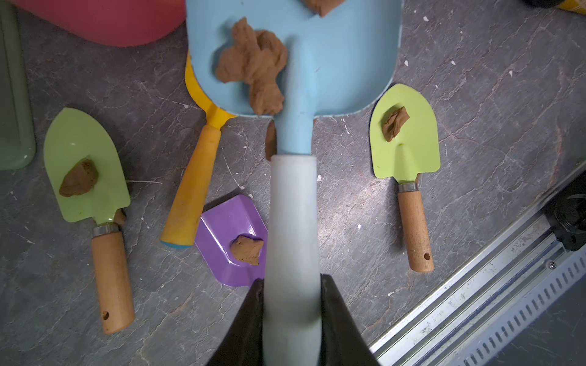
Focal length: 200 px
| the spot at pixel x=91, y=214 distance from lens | 19.6 centimeters. |
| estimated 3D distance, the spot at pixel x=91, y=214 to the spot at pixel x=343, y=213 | 25.4 centimeters. |
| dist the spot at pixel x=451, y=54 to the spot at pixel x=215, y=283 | 35.9 centimeters. |
